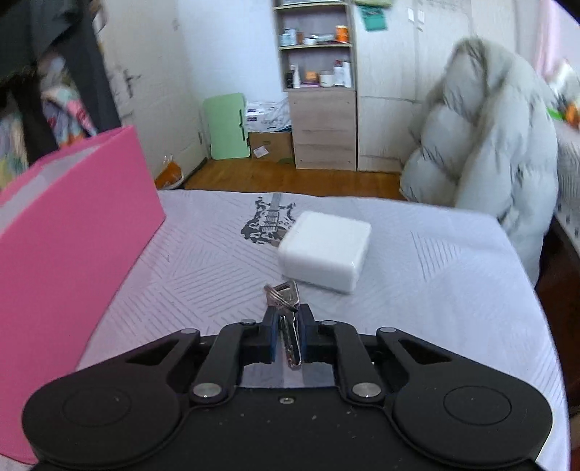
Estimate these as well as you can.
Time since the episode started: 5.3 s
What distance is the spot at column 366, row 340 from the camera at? About 9.0 cm.
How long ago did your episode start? The episode started 5.3 seconds ago.
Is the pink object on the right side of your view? No, it's on the left.
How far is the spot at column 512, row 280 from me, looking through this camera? About 16.2 cm.
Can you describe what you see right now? I see a white-covered table with a white block and a pink box-like object on it, my dark gripper in the foreground, and a room with cabinets, a wooden floor and a puffy grey jacket draped at the right behind it.
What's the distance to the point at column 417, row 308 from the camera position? About 16.1 cm.
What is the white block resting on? The white-covered table.
